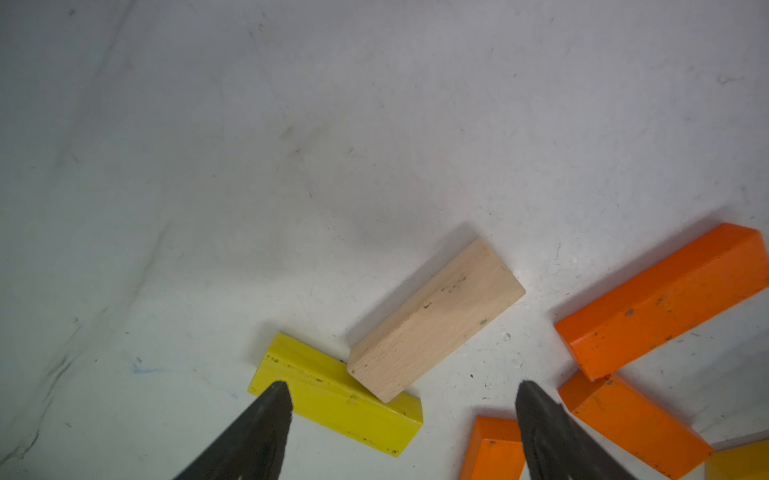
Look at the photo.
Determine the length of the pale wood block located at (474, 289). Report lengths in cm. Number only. 8.8
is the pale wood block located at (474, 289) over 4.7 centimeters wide No
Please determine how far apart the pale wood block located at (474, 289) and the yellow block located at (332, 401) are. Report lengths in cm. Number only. 9.1
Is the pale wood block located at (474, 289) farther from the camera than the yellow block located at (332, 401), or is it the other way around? yellow block
